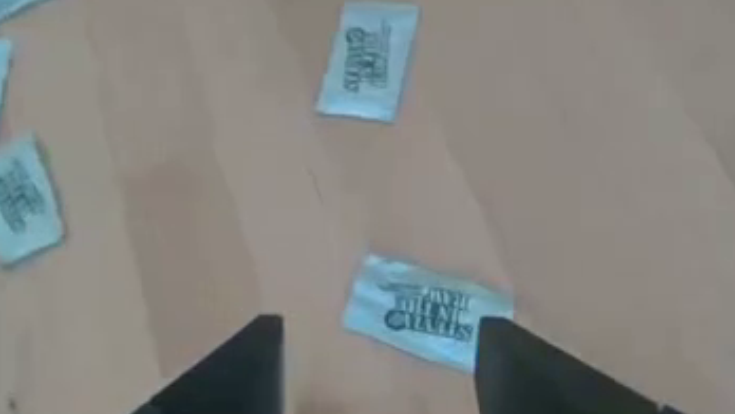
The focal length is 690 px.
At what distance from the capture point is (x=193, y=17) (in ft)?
1.092

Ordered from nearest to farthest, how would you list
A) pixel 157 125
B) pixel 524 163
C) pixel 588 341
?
pixel 588 341
pixel 524 163
pixel 157 125

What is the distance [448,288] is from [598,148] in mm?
85

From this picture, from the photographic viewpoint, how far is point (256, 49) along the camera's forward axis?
322 mm

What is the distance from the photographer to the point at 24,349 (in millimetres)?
269

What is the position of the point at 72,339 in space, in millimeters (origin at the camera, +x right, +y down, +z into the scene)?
(-122, 54, 271)

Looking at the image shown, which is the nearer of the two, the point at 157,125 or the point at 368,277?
the point at 368,277

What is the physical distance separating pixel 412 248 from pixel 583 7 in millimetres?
135

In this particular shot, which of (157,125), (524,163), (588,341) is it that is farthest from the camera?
(157,125)

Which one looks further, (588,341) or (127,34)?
(127,34)

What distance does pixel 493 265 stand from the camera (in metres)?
0.272

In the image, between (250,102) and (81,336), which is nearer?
(81,336)

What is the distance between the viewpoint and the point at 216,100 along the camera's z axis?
313mm

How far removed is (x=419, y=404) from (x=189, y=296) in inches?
4.01

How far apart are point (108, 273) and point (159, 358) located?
45mm

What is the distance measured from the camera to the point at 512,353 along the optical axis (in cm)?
9.3

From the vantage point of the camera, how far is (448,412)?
0.824 feet

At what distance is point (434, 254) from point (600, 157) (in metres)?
0.079

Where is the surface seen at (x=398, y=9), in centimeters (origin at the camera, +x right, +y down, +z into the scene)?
(1.3, -9.0, 32.4)

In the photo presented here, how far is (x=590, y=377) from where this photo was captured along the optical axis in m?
0.086

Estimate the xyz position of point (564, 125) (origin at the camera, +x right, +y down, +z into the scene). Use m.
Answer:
(0.081, -0.033, 0.294)

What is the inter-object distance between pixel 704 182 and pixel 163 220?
220mm

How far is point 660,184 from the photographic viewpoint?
28.0 centimetres
